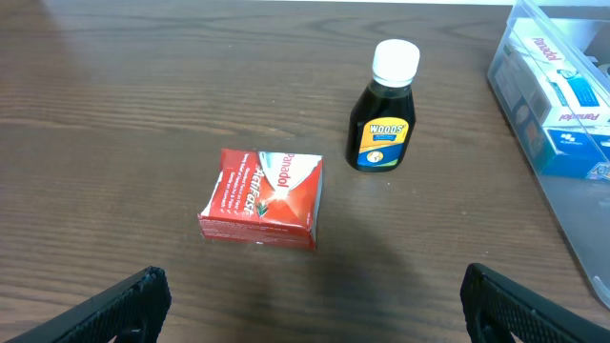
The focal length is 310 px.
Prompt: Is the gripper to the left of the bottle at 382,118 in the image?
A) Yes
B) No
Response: A) Yes

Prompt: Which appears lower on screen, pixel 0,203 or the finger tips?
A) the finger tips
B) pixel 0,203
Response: A) the finger tips

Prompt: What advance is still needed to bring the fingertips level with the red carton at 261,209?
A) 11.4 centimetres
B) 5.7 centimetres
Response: A) 11.4 centimetres

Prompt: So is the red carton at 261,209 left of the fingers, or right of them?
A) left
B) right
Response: A) left

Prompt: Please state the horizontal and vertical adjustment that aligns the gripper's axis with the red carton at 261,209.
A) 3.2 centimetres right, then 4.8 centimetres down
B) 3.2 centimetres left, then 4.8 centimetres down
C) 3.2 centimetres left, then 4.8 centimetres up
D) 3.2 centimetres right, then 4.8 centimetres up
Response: B) 3.2 centimetres left, then 4.8 centimetres down

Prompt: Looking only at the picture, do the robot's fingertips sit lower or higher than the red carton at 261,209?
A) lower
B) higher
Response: A) lower

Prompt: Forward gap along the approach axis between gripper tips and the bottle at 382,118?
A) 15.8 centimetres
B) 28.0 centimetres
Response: A) 15.8 centimetres

